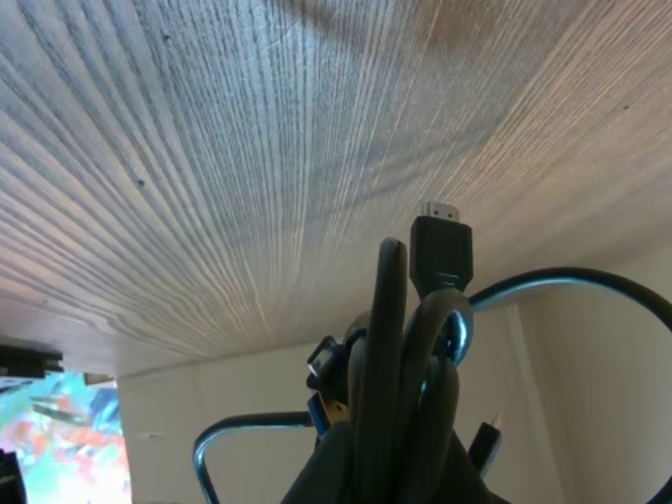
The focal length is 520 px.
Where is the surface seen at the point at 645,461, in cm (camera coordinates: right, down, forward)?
(47.3, 32.1, 73.5)

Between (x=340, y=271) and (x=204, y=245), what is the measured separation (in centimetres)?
14.6

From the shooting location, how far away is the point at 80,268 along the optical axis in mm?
308

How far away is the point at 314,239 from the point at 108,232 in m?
0.117

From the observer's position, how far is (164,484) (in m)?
0.927

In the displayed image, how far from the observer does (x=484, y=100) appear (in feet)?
0.626

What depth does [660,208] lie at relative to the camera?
0.416m

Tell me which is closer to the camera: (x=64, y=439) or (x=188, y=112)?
(x=188, y=112)

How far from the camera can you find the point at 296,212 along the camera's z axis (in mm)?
277

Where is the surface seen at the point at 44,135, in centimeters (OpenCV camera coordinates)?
(-8.9, -3.6, 17.1)

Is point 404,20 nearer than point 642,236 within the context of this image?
Yes

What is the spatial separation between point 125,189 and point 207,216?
0.164 feet

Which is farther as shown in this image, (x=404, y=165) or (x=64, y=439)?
(x=64, y=439)

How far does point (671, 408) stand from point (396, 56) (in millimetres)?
736

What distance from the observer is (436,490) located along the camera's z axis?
67 mm

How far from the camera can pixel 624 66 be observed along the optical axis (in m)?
0.181

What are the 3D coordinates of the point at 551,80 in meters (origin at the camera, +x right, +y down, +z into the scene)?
(0.079, -0.063, 0.183)

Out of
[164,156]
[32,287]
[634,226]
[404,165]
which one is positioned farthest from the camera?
[634,226]

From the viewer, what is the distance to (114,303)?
15.89 inches

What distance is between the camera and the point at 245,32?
13.8 cm

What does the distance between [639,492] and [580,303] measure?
1.026ft

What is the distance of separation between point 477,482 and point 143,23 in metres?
0.124

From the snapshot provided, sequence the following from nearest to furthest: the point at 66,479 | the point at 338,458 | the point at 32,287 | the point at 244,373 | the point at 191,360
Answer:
1. the point at 338,458
2. the point at 32,287
3. the point at 191,360
4. the point at 244,373
5. the point at 66,479
